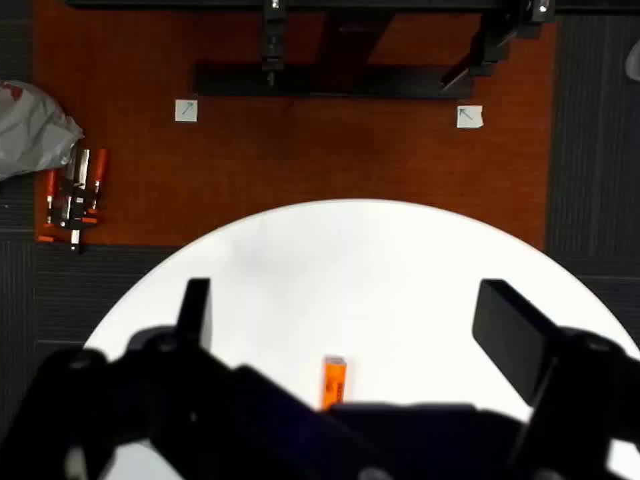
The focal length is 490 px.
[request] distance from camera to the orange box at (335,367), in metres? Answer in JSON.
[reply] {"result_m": 0.444}
